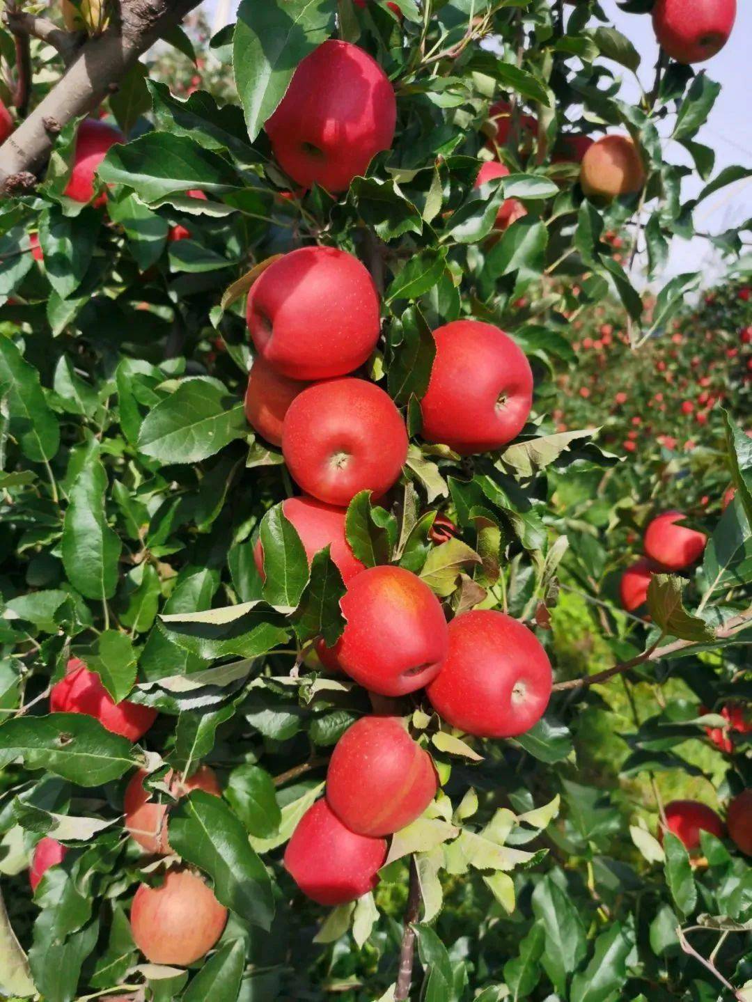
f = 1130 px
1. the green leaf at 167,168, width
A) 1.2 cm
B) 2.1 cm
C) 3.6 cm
C) 3.6 cm
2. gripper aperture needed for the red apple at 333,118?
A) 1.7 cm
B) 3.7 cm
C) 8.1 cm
C) 8.1 cm
